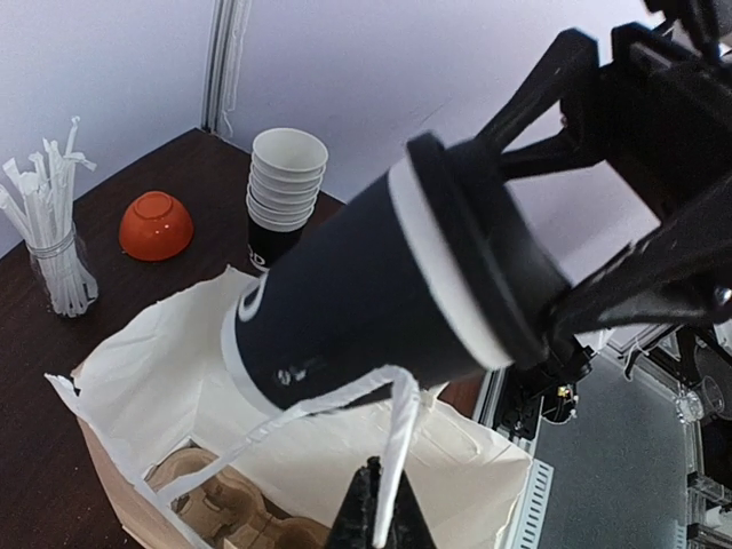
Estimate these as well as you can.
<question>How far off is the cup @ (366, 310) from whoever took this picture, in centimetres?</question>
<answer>Around 11 cm</answer>
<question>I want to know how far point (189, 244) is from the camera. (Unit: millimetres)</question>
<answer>Around 518 mm</answer>
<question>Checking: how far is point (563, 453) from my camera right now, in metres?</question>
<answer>Around 0.49 m</answer>
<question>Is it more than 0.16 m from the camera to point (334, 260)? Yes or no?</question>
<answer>No</answer>
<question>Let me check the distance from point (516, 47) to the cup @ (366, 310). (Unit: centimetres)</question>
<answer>Around 54 cm</answer>
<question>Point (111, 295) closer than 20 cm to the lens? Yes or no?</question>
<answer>No</answer>
